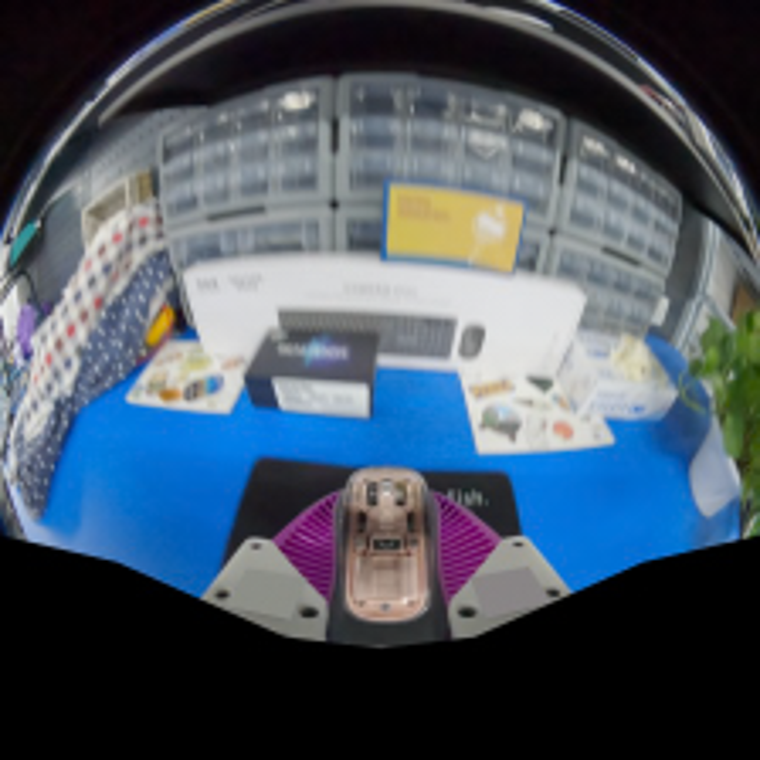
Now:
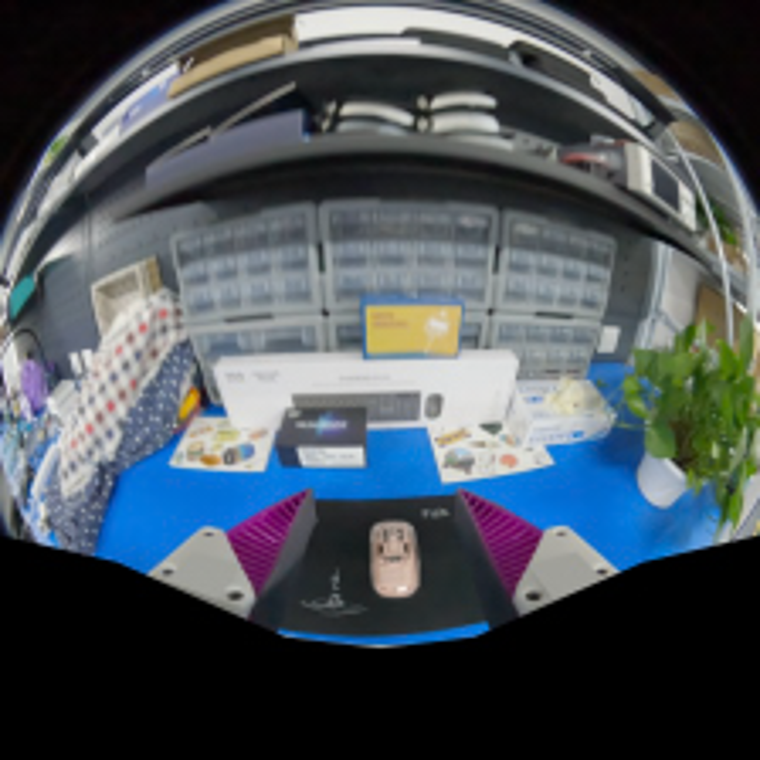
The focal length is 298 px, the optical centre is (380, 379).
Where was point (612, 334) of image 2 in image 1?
[663, 304]
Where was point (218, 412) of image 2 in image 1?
[192, 335]
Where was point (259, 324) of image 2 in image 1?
[248, 220]
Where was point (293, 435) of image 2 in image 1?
[272, 364]
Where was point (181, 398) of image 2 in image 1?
[150, 318]
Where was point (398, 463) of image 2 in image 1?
[417, 416]
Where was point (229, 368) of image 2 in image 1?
[202, 273]
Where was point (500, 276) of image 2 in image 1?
[566, 190]
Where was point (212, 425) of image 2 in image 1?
[182, 352]
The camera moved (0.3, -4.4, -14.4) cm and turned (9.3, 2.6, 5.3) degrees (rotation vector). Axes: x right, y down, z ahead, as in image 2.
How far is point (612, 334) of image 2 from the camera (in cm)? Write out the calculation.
In image 1: (663, 304)
Lens distortion: too large to triangulate
Estimated depth ≈ 69.4 cm
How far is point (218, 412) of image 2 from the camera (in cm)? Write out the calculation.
In image 1: (192, 335)
Lens distortion: too large to triangulate
Estimated depth ≈ 58.3 cm
